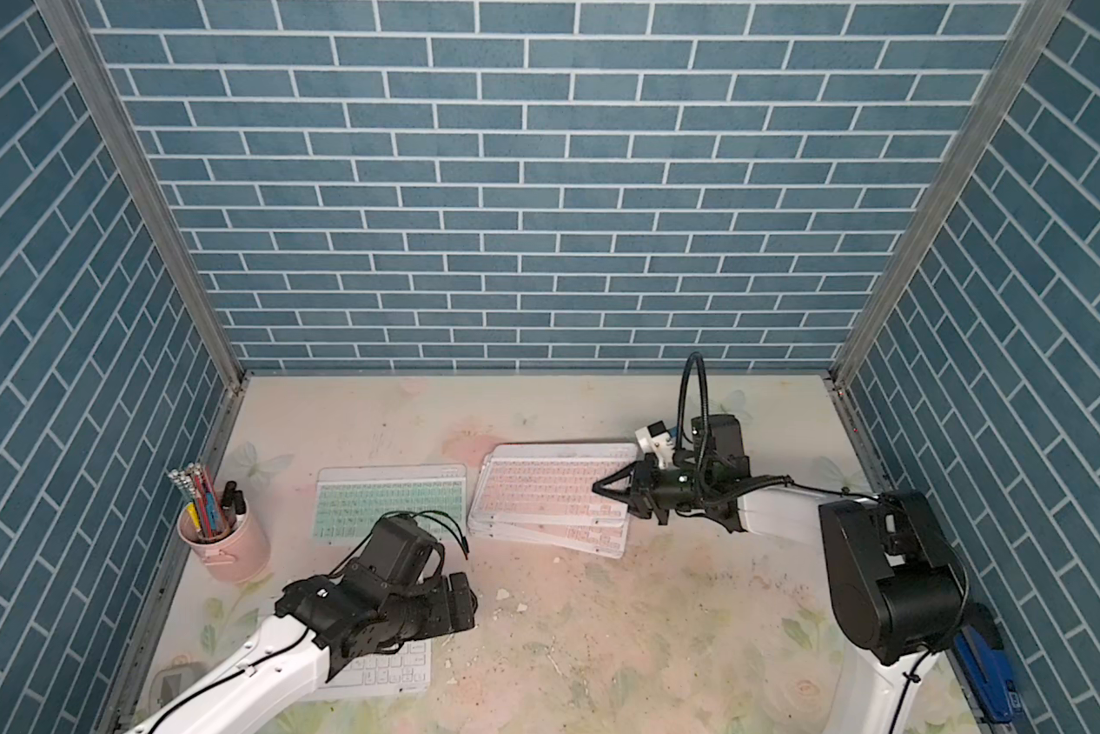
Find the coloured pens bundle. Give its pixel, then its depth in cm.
(213, 513), 88.6 cm
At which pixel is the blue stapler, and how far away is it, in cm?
(984, 667), 88.7 cm
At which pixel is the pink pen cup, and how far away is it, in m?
(242, 555), 0.907 m
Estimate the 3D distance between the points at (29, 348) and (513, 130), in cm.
67.0
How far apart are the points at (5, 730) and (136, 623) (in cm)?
26.0
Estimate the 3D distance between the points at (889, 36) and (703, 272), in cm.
39.5
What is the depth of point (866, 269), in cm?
109.8
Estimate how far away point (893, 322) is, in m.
1.131
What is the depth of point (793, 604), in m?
0.943
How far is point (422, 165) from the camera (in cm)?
94.8
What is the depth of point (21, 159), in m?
0.736
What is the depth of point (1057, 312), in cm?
78.7
